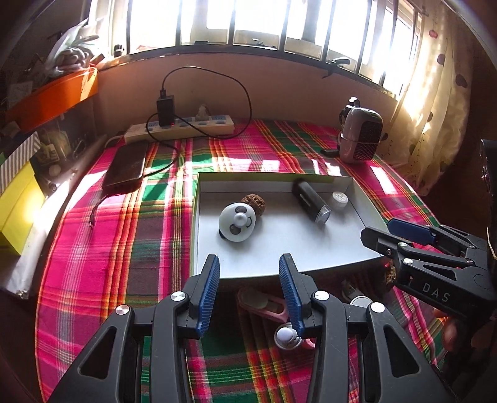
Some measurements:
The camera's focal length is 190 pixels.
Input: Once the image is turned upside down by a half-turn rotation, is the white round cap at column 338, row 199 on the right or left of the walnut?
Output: Left.
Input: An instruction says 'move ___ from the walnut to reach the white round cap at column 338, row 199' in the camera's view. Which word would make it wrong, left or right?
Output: Left.
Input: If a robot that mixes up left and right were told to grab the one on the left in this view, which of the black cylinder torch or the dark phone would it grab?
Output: The black cylinder torch.
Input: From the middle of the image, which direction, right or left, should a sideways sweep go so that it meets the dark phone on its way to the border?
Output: Left.
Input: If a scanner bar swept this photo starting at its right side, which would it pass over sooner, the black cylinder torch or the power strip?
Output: The black cylinder torch.
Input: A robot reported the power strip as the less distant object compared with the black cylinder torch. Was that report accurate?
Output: No.
